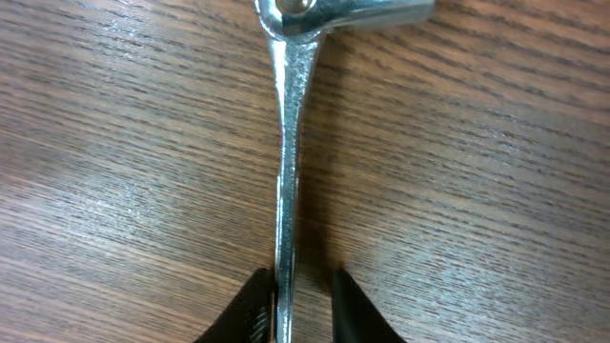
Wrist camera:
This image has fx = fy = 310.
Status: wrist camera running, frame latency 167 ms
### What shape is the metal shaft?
Long, thin and straight

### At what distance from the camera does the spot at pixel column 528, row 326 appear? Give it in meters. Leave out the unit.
0.095

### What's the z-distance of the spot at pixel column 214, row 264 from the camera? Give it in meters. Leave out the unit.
0.098

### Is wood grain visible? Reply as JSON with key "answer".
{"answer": "yes"}

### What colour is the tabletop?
Brown

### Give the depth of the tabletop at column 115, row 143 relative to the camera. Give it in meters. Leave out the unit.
0.088

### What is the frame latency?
167 ms

